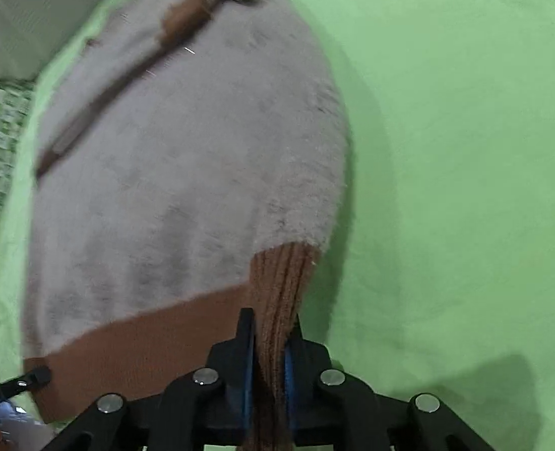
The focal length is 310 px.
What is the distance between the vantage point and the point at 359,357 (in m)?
0.130

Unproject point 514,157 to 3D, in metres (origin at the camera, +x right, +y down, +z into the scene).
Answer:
(0.107, -0.032, 0.108)

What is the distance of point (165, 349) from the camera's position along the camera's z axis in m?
0.170

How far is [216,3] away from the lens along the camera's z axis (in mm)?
244

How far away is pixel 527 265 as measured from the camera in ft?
0.324

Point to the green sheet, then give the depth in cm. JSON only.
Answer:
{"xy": [496, 157], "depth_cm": 11.3}

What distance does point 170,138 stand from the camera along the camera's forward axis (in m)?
0.223

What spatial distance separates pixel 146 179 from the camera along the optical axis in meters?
0.222

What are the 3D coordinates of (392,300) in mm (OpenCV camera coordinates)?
(51, 33, 128)

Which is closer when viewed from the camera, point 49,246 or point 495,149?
point 495,149

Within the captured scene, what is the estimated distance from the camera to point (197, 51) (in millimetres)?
241

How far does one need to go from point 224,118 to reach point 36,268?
0.991 ft

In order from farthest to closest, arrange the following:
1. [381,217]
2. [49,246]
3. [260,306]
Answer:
1. [49,246]
2. [381,217]
3. [260,306]

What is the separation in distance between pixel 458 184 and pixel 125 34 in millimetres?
429

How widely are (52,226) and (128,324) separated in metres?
0.203

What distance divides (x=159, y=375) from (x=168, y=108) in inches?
8.04

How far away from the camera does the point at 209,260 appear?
0.173 m

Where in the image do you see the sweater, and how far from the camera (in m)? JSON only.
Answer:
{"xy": [178, 167], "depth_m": 0.208}

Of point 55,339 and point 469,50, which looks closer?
point 469,50
